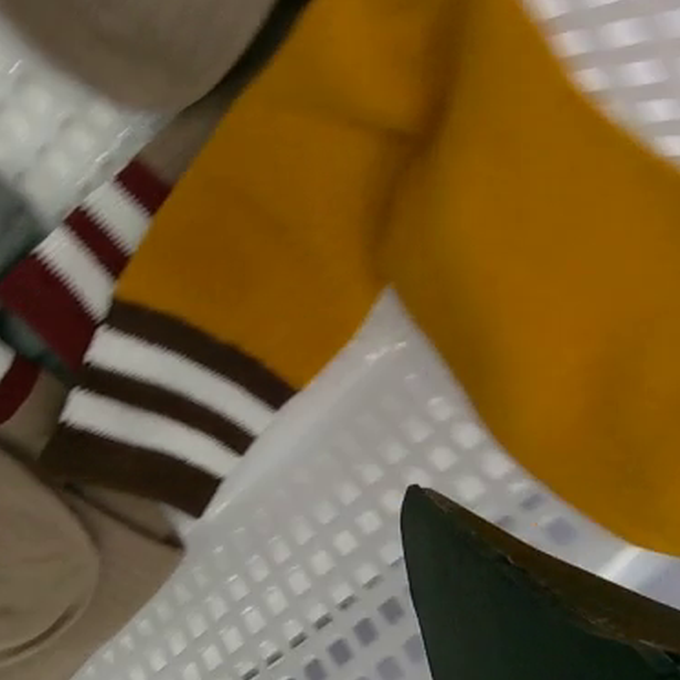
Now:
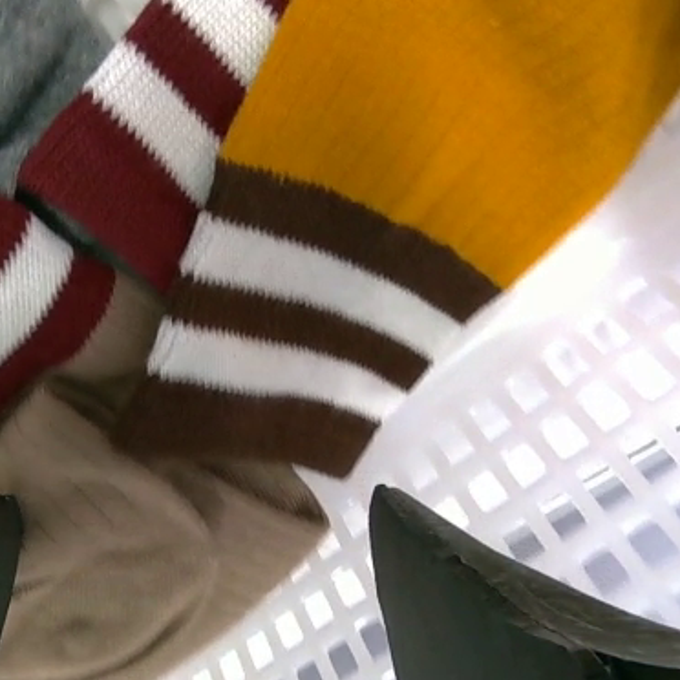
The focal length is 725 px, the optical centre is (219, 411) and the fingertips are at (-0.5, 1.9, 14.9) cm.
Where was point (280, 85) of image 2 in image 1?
[152, 253]
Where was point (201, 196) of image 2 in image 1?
[100, 316]
